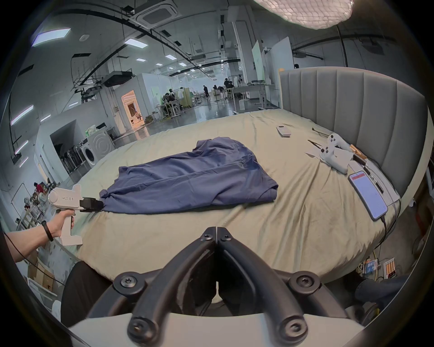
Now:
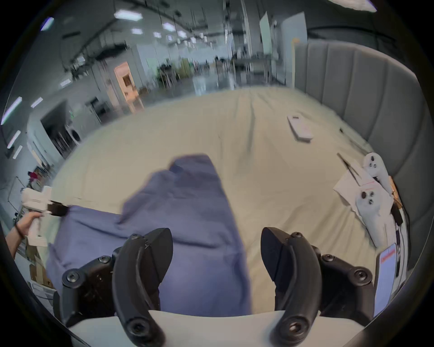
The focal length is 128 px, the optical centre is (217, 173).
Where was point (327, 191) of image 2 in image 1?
[299, 152]
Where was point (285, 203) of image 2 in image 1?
[277, 156]
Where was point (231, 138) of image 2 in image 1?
[245, 139]
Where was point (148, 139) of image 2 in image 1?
[190, 144]
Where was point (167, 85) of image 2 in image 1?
[171, 114]
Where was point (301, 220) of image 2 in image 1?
[287, 161]
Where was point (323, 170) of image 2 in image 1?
[296, 145]
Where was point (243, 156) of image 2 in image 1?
[254, 144]
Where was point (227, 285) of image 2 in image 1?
[260, 179]
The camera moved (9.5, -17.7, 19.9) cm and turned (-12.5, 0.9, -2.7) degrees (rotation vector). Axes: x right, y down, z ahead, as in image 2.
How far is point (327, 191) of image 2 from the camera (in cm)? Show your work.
Match in image 1: (299, 152)
Lens distortion: too large to triangulate
Depth by eye ≈ 17.1 cm
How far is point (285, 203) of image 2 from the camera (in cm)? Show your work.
Match in image 1: (277, 156)
Lens distortion: too large to triangulate
Depth by eye ≈ 17.8 cm
